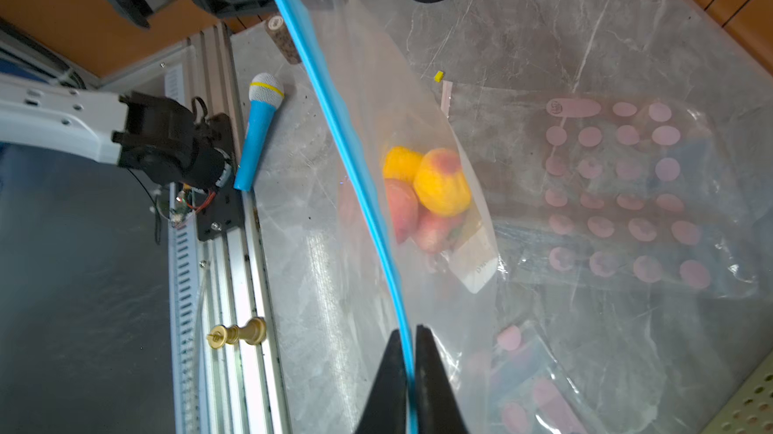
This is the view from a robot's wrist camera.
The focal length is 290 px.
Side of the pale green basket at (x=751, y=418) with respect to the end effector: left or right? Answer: right
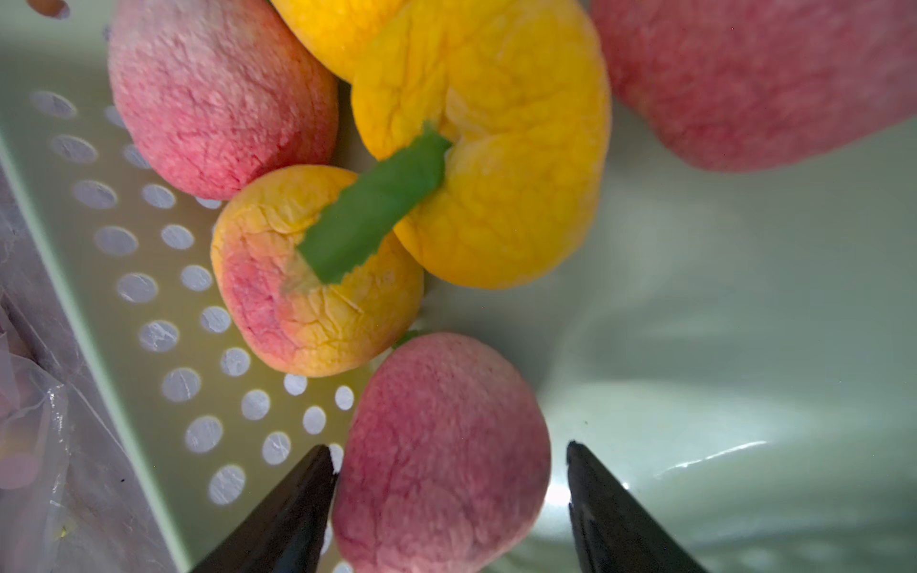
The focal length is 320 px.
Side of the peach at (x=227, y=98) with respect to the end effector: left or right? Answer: left
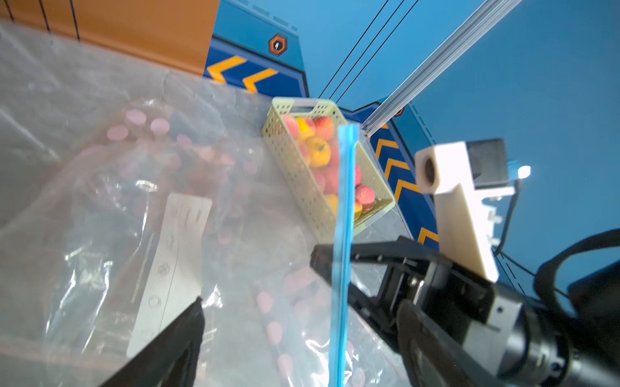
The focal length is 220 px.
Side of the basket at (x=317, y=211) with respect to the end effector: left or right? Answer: right
